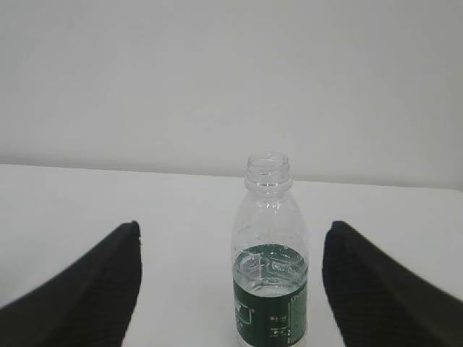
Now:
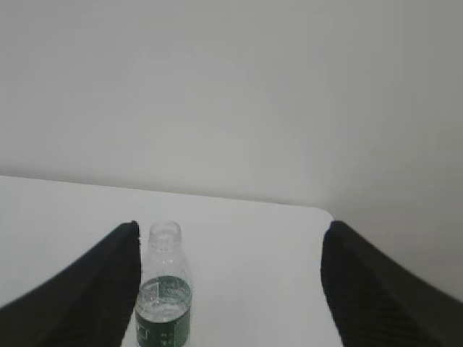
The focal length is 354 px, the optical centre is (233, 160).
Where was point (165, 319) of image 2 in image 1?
[276, 295]
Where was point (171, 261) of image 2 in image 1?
[278, 205]
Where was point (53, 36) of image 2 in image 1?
[134, 12]
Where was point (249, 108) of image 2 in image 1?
[352, 64]
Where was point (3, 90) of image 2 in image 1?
[90, 79]
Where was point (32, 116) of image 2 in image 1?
[117, 106]
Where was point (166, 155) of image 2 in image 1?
[255, 136]
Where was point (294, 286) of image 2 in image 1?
[443, 279]
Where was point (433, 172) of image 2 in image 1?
out of view
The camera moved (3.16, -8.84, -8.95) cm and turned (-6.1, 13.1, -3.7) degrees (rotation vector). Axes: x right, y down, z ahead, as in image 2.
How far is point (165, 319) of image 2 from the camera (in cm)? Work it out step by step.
Same point in image 1: (276, 295)
Lens distortion: small
With the camera's turn undone = (276, 295) rotated by (6.1, -13.1, 3.7) degrees = (187, 253)
Disparity in y = 253 - 319 = -66 px
Pixels from centre = 253 - 160 = 93 px
Depth = (focal length * move down - pixels from centre * move ahead) / disparity = (354 * (-8.84) - 93 * (-8.95)) / (-66) = (-3129.36 - (-832.35)) / (-66) = -2297.01 / (-66) = 34.8 cm
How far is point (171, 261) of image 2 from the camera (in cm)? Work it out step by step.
Same point in image 1: (278, 205)
Lens distortion: small
With the camera's turn undone = (278, 205) rotated by (6.1, -13.1, 3.7) degrees = (195, 167)
Disparity in y = 167 - 261 = -94 px
Pixels from centre = 167 - 160 = 7 px
Depth = (focal length * move down - pixels from centre * move ahead) / disparity = (354 * (-8.84) - 7 * (-8.95)) / (-94) = (-3129.36 - (-62.65)) / (-94) = -3066.71 / (-94) = 32.6 cm
